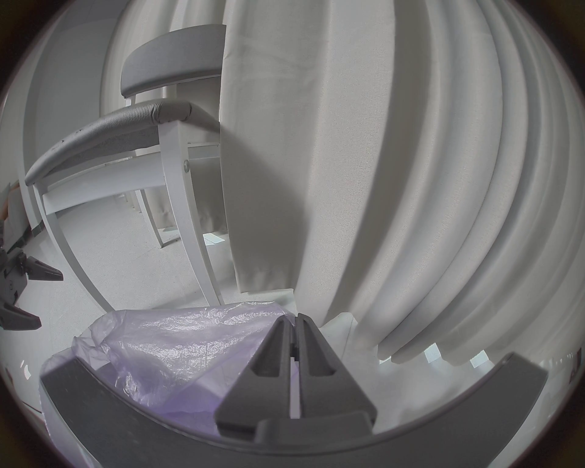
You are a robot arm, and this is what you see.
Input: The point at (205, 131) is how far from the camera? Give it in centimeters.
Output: About 20.2 centimeters.
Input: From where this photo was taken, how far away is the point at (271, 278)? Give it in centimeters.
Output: About 41.3 centimeters.
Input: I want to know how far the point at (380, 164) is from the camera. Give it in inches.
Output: About 6.2 inches.
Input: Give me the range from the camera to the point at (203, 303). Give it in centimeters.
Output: About 38.5 centimeters.
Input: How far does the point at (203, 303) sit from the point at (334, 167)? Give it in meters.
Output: About 0.460 meters.
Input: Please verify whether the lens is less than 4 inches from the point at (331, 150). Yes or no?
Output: No.
